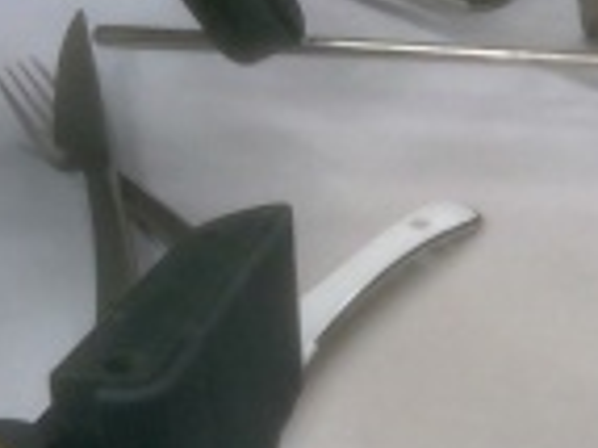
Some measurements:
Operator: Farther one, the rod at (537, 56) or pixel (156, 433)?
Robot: rod at (537, 56)
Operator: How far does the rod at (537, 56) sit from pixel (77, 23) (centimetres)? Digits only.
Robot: 21.8
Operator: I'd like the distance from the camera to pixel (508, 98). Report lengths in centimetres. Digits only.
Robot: 32.6
